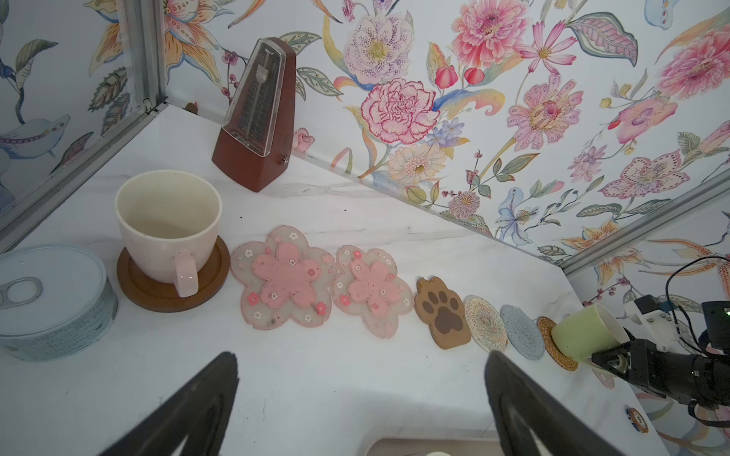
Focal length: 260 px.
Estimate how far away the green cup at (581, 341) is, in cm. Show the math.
True span ≈ 11.6 cm
Opposite edges: (565, 355), (612, 316)
Span in the image = √((612 - 565)² + (355 - 316)²) = 61 px
Depth = focal length × true span / span in the image = 260 × 11.6 / 61 = 49.4 cm
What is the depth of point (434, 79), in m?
0.490
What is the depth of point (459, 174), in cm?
63.7
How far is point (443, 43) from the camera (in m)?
0.450
